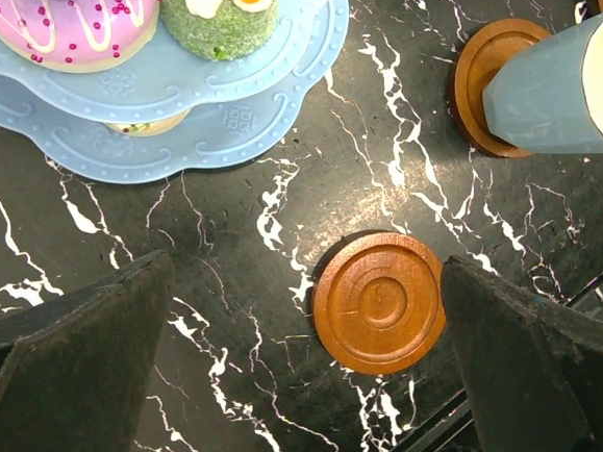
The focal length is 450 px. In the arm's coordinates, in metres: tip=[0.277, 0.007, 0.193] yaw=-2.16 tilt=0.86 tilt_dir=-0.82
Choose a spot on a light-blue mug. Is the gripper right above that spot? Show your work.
Light-blue mug: pixel (592, 93)
Going straight down, the gripper lands at: (244, 218)
Gap right in the image ≈ 0.176 m
Gap up in the image ≈ 0.075 m
Image right, in the arm's axes = (cos(yaw), sin(yaw)) = (cos(-2.16), sin(-2.16)) = (-0.556, -0.831)
Image up, in the arm's axes = (-sin(yaw), cos(yaw)) = (0.831, -0.556)
Move = gap right * image right + gap up * image up = 0.176 * (-0.556, -0.831) + 0.075 * (0.831, -0.556) = (-0.036, -0.188) m
Target = tip + move = (0.277, 0.007) + (-0.036, -0.188) = (0.241, -0.181) m
Length of the move = sqrt((-0.036)^2 + (-0.188)^2) = 0.191 m
Lined up (within 0.02 m)? 0.191 >= 0.02, so no
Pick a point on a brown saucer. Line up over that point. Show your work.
Brown saucer: pixel (377, 308)
Going straight down, the gripper lands at: (244, 218)
Gap right in the image ≈ 0.100 m
Gap up in the image ≈ -0.071 m
Image right, in the arm's axes = (cos(yaw), sin(yaw)) = (cos(-2.16), sin(-2.16)) = (-0.556, -0.831)
Image up, in the arm's axes = (-sin(yaw), cos(yaw)) = (0.831, -0.556)
Move = gap right * image right + gap up * image up = 0.100 * (-0.556, -0.831) + (-0.071) * (0.831, -0.556) = (-0.115, -0.044) m
Target = tip + move = (0.277, 0.007) + (-0.115, -0.044) = (0.162, -0.037) m
Length of the move = sqrt((-0.115)^2 + (-0.044)^2) = 0.123 m
Lined up before moving (within 0.02 m)? 0.123 >= 0.02, so no
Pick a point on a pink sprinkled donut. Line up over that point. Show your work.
Pink sprinkled donut: pixel (79, 32)
Going straight down, the gripper lands at: (244, 218)
Gap right in the image ≈ -0.076 m
Gap up in the image ≈ 0.081 m
Image right, in the arm's axes = (cos(yaw), sin(yaw)) = (cos(-2.16), sin(-2.16)) = (-0.556, -0.831)
Image up, in the arm's axes = (-sin(yaw), cos(yaw)) = (0.831, -0.556)
Move = gap right * image right + gap up * image up = -0.076 * (-0.556, -0.831) + 0.081 * (0.831, -0.556) = (0.110, 0.018) m
Target = tip + move = (0.277, 0.007) + (0.110, 0.018) = (0.387, 0.025) m
Length of the move = sqrt(0.110^2 + 0.018^2) = 0.111 m
Lined up before moving (within 0.02 m)? 0.111 >= 0.02, so no
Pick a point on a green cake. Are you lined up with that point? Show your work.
Green cake: pixel (224, 38)
Going straight down, the gripper lands at: (244, 218)
Gap right in the image ≈ -0.022 m
Gap up in the image ≈ 0.089 m
Image right, in the arm's axes = (cos(yaw), sin(yaw)) = (cos(-2.16), sin(-2.16)) = (-0.556, -0.831)
Image up, in the arm's axes = (-sin(yaw), cos(yaw)) = (0.831, -0.556)
Move = gap right * image right + gap up * image up = -0.022 * (-0.556, -0.831) + 0.089 * (0.831, -0.556) = (0.086, -0.031) m
Target = tip + move = (0.277, 0.007) + (0.086, -0.031) = (0.363, -0.024) m
Length of the move = sqrt(0.086^2 + (-0.031)^2) = 0.091 m
Lined up (within 0.02 m)? 0.091 >= 0.02, so no
